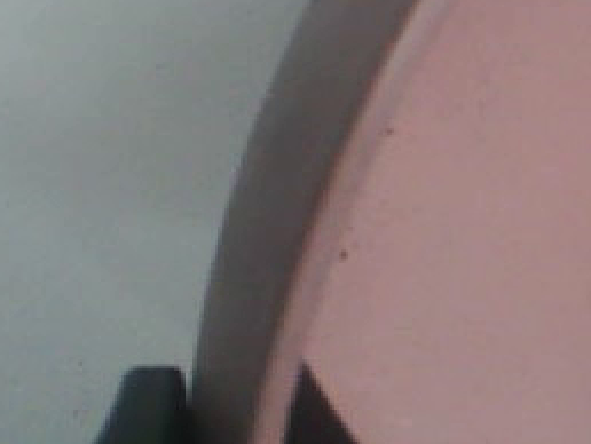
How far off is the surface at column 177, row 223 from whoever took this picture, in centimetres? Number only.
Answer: 26.7
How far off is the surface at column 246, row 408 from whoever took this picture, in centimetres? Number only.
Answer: 9.5
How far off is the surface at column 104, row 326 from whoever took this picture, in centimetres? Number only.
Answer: 26.5
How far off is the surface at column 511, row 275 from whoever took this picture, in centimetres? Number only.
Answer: 13.7
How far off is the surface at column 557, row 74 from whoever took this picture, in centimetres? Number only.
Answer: 13.0
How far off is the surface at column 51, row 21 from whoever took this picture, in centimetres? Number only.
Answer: 22.6
